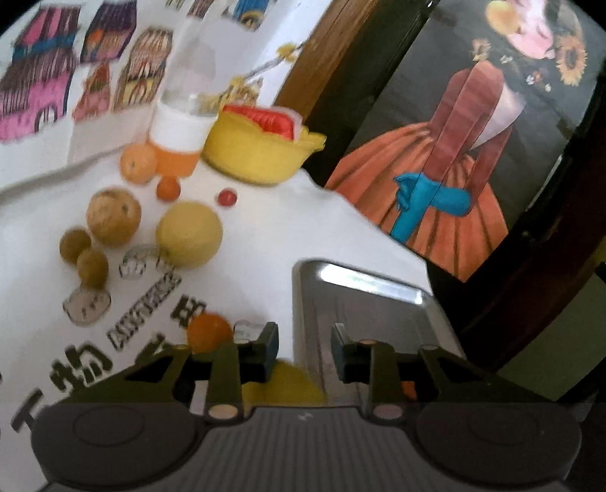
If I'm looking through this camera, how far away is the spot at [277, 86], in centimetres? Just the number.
48.7
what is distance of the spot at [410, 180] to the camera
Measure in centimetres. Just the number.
74.5
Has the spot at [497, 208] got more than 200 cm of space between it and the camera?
no
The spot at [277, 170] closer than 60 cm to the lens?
yes
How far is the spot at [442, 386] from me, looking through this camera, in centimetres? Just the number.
6.7
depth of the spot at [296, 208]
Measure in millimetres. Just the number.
434
